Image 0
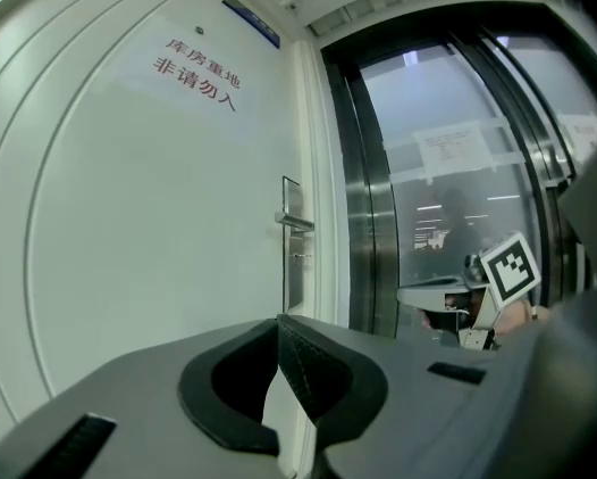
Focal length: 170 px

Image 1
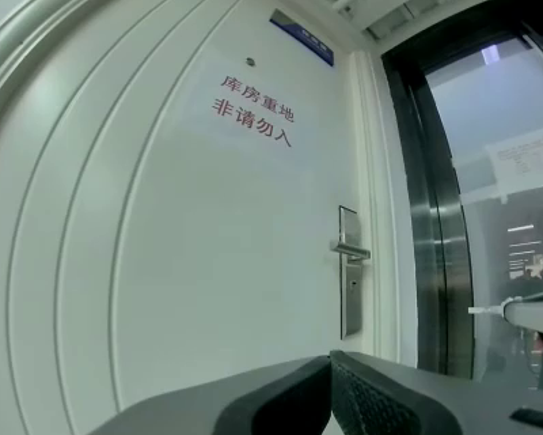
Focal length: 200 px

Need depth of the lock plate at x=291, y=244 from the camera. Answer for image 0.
41.8 cm
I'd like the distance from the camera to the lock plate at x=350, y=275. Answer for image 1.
46.4 cm
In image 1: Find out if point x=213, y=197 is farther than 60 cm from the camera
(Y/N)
N
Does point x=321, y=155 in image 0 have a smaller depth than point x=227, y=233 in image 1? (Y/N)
N
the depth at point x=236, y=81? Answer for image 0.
30.3 cm
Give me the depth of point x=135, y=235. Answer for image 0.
15.9 cm
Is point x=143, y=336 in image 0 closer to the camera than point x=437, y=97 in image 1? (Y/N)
Y
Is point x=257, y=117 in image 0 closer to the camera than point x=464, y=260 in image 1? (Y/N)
Y
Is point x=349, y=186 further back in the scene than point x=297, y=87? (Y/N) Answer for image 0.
Y
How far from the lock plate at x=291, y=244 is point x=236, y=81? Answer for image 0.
42.7 cm
